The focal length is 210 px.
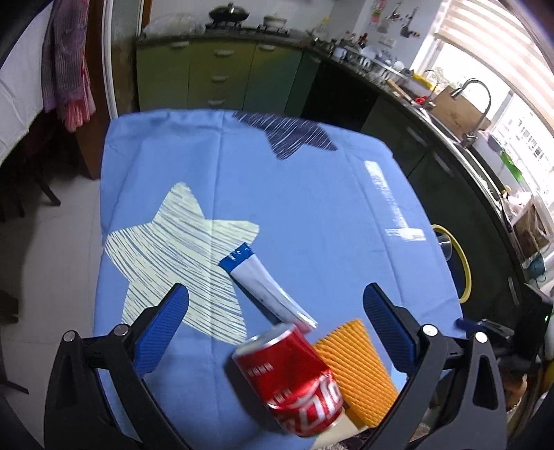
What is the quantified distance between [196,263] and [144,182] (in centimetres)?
16.0

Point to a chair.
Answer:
[31,166]

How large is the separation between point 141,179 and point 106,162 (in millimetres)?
124

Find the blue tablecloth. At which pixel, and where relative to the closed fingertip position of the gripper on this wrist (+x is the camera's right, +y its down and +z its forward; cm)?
(311,208), offset (5.7, -6.3, 19.4)

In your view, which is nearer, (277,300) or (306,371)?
(306,371)

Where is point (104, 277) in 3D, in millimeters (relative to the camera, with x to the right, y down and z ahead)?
(-206, 61, 190)

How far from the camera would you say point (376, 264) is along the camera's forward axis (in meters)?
0.29

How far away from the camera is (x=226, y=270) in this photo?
23.7 cm

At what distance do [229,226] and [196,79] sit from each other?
60.81 inches

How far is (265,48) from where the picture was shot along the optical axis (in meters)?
1.18

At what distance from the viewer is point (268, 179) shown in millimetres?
336

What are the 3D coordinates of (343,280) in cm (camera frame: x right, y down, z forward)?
(9.2, 7.2, 26.7)

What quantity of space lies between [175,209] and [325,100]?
1.39 metres

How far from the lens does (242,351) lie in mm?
153

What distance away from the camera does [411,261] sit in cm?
31.6

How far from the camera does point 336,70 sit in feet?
3.48

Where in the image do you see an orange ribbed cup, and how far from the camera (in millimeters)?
(356, 370), 179 millimeters

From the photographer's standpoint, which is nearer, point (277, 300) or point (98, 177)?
point (277, 300)

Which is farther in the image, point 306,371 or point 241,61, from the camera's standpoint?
point 241,61

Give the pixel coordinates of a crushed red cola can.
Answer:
(294, 376)

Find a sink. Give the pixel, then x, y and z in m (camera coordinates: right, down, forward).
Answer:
(443, 127), at (0.996, -0.584, 0.859)

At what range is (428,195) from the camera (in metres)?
0.76
